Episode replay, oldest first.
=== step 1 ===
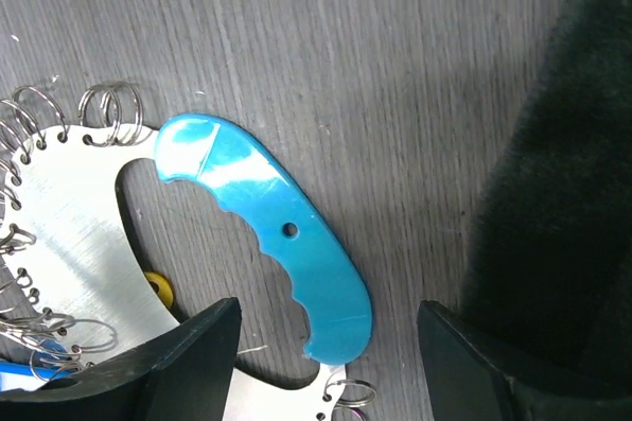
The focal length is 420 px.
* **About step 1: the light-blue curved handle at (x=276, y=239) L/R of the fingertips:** left
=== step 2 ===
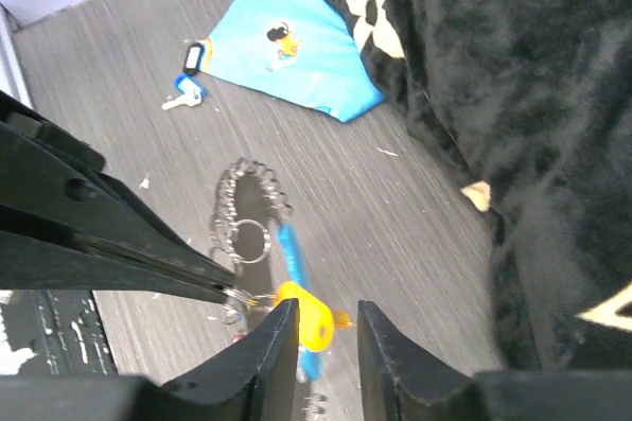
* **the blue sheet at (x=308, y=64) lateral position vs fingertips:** left by 0.03 m
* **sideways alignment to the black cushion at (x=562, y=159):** right by 0.16 m
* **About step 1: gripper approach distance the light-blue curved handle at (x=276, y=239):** 0.03 m
